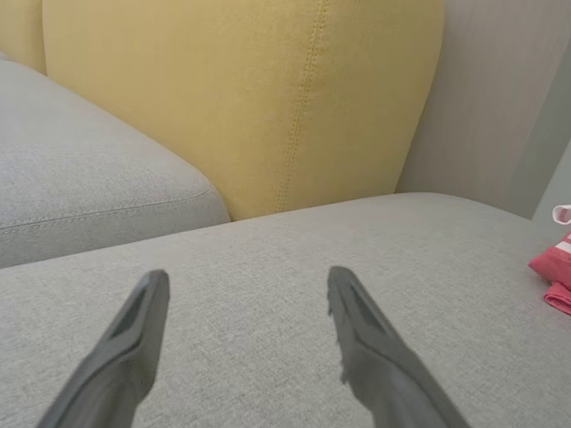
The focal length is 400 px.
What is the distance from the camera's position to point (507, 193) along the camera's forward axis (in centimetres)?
65.8

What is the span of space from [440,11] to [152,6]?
1.527 ft

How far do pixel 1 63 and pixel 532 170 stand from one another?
4.147 feet

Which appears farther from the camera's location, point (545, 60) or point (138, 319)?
point (545, 60)

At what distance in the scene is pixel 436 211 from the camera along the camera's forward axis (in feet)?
1.66

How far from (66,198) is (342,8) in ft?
1.25

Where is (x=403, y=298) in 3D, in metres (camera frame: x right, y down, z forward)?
(0.079, 0.057, 0.277)

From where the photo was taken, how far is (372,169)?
644mm

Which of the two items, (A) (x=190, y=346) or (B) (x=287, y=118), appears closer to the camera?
(A) (x=190, y=346)

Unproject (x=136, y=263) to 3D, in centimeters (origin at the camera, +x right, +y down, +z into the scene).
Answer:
(-10.4, 3.5, 27.1)

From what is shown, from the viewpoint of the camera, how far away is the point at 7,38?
4.723 feet

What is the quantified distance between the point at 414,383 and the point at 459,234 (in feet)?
1.26

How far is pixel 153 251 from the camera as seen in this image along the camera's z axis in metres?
0.29

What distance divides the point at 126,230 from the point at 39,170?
11.9 centimetres

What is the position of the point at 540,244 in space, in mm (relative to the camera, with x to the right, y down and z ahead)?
(267, 32, 442)

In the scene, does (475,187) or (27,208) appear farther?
(475,187)

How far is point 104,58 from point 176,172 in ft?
1.68

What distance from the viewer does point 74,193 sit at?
423 mm

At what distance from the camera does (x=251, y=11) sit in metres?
0.54

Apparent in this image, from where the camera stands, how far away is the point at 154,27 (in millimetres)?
705

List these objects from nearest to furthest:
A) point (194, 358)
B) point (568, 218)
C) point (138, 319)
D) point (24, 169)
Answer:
point (138, 319), point (194, 358), point (568, 218), point (24, 169)

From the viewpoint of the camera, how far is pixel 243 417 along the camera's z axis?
16.3cm

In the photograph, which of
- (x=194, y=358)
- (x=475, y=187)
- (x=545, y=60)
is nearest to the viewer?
(x=194, y=358)
